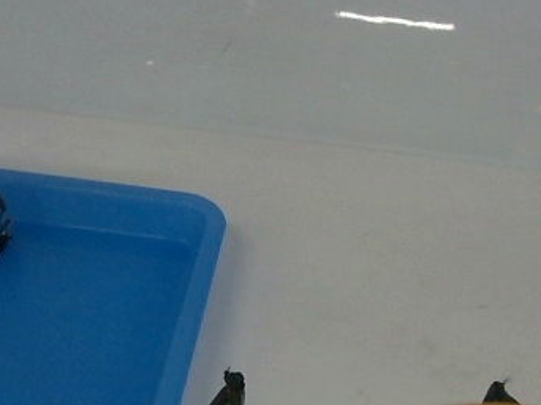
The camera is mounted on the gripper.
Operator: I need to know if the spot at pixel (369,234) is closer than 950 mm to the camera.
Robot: Yes
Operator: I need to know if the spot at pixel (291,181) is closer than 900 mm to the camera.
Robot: Yes
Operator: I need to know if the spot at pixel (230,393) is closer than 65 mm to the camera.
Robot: No
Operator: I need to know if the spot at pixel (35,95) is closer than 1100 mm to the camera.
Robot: Yes
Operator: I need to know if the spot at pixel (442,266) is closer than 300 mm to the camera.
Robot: No
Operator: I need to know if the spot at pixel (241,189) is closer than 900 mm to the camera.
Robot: Yes
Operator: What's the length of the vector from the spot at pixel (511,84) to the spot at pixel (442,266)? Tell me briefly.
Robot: The distance from the spot at pixel (511,84) to the spot at pixel (442,266) is 231 mm.
